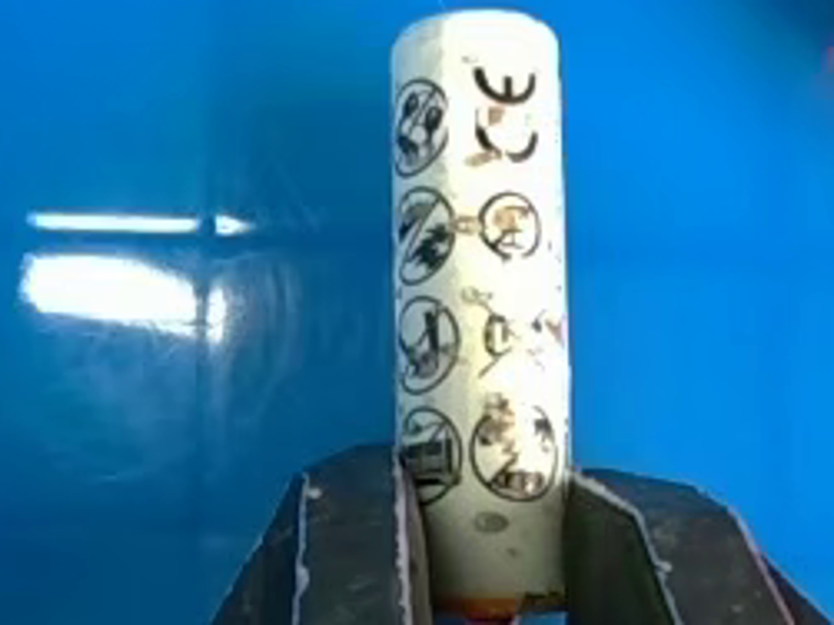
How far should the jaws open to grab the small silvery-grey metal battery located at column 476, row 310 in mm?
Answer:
~14 mm
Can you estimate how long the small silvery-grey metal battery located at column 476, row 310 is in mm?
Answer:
~52 mm
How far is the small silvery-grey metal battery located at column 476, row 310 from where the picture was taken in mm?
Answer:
~110 mm
